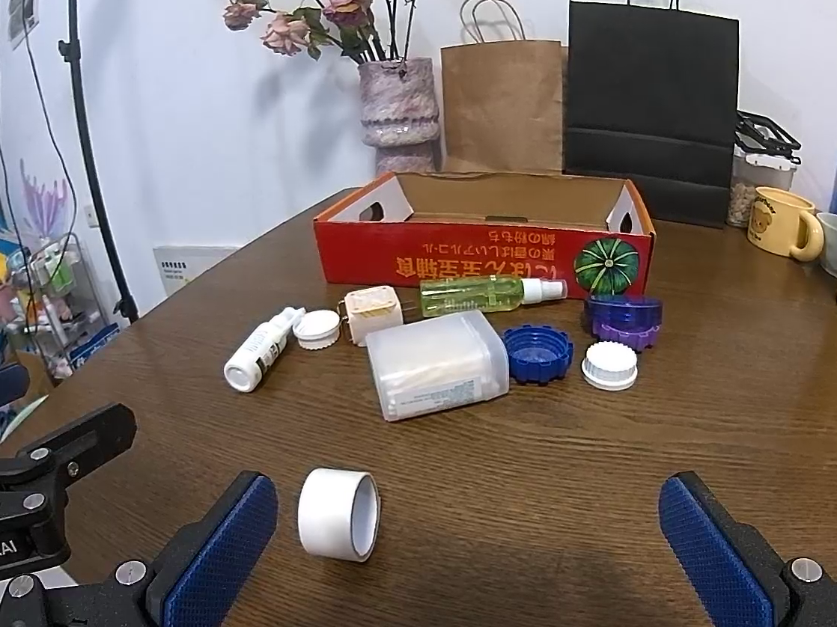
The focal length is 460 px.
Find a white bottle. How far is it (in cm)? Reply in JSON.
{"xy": [257, 349], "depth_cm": 32.3}
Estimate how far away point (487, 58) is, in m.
0.637
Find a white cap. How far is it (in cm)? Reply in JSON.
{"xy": [317, 329], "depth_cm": 36.1}
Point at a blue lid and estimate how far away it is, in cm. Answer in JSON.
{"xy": [538, 355], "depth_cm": 32.0}
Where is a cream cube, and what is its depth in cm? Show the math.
Position in the image: (373, 314)
Opposite edges: (347, 321), (400, 308)
Size in pixels = √((400 - 347)² + (321 - 308)²) = 55 px
True size ≈ 4.3 cm
Distance = focal length · true size / size in pixels = 460 · 4.3 / 55 = 36.0 cm
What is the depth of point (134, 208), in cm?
109.3
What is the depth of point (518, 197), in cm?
59.8
